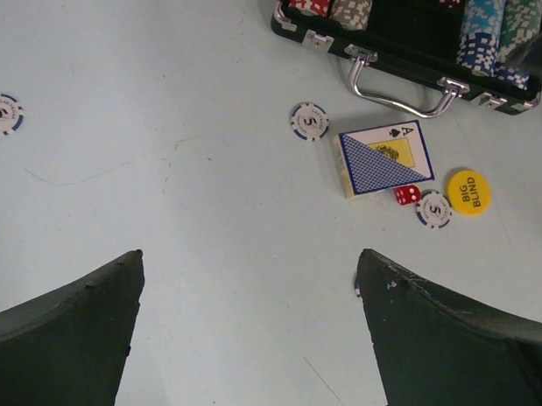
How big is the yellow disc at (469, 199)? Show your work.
Real size ≈ 4.9 cm
Edges: (469, 171), (469, 215)
Size in pixels = 215 - 171 = 44 px
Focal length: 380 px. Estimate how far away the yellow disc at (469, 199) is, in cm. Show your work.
Depth = focal length × real size / size in pixels = 380 × 4.9 / 44 = 42.3 cm
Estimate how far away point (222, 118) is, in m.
0.38
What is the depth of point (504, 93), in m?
0.39
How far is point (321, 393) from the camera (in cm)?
35.4
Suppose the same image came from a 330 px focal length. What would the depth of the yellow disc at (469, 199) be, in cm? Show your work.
Depth = focal length × real size / size in pixels = 330 × 4.9 / 44 = 36.8 cm
